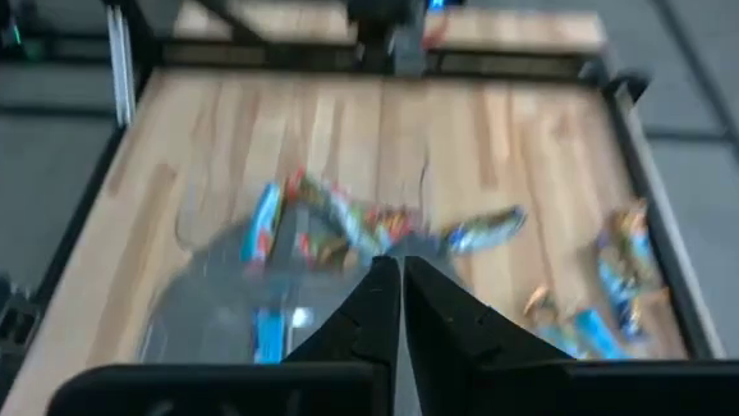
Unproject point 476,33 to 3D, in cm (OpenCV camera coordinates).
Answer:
(18.7, -30.5, 72.8)

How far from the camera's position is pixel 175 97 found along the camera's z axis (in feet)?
2.120

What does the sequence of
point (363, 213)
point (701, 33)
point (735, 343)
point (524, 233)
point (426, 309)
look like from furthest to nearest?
point (701, 33)
point (735, 343)
point (524, 233)
point (363, 213)
point (426, 309)

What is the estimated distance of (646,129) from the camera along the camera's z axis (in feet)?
5.732

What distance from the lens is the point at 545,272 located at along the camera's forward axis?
1.664 feet

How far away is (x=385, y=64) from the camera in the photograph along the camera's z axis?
66.1 cm

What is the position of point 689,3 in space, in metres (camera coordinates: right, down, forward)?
(1.730, -1.104, 2.225)

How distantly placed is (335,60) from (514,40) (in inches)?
12.39

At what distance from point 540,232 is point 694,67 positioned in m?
2.073

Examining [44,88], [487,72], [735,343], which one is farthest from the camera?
[44,88]

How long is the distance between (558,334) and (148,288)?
0.465 m

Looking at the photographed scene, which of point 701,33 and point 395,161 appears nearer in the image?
point 395,161

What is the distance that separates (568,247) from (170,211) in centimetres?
51.1

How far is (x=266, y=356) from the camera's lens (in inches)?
17.10

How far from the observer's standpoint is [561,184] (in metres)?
0.573

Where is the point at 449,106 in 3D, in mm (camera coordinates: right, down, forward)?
(124, -156, 645)

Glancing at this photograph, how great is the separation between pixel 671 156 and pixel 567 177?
1.461 metres

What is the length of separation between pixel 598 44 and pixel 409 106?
0.362m

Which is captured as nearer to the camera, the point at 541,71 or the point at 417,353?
the point at 417,353

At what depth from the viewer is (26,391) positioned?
1.407 feet

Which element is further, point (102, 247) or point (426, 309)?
point (102, 247)

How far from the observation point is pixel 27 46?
2.229 feet

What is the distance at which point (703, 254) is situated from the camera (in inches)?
57.24
